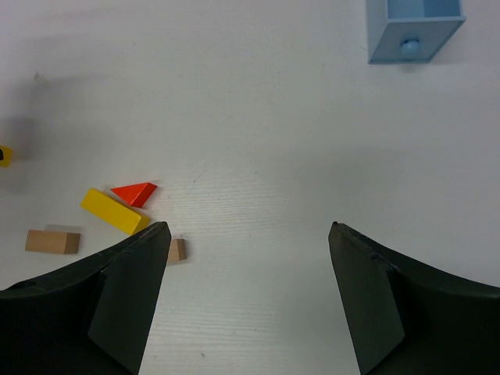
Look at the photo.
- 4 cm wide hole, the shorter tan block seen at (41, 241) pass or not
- yes
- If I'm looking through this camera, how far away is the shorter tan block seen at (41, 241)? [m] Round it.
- 0.35 m
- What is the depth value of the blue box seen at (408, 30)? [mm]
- 314 mm
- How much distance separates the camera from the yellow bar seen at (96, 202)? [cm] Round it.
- 35 cm
